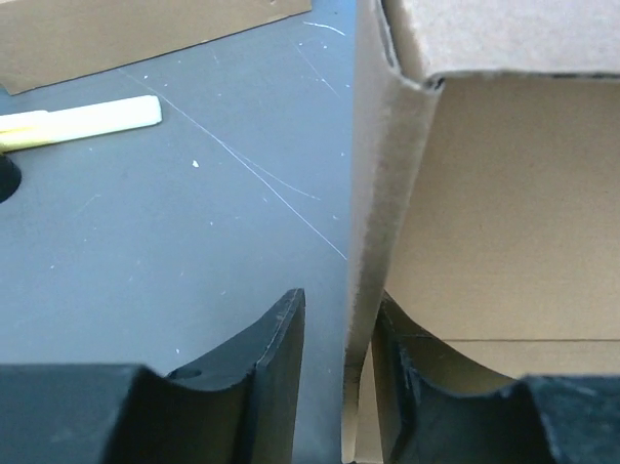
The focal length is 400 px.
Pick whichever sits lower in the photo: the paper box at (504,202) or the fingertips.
the fingertips
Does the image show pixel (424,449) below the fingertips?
yes
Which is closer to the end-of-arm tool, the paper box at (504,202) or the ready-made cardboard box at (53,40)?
the paper box
